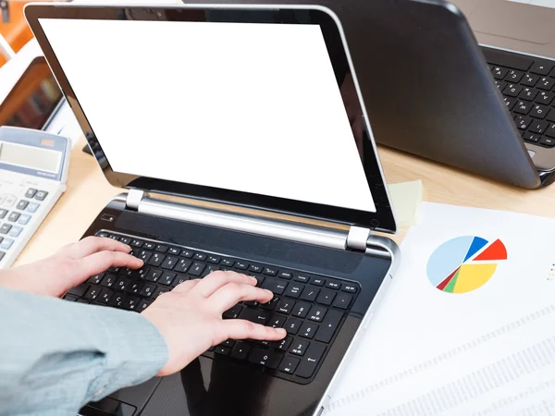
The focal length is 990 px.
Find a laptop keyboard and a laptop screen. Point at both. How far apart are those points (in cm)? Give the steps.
Laptop keyboard: at (286, 309), depth ≈ 106.0 cm
Laptop screen: at (216, 104), depth ≈ 106.1 cm
Offset across the image ≈ 23.0 cm
Depth offset = 106.1 - 106.0 = 0.1 cm
Distance = √(offset across the image² + depth offset²) = √(23.0² + 0.1²) = 23.0 cm
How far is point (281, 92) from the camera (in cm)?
100.7
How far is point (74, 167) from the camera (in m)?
1.368
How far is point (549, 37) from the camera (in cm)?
119.0
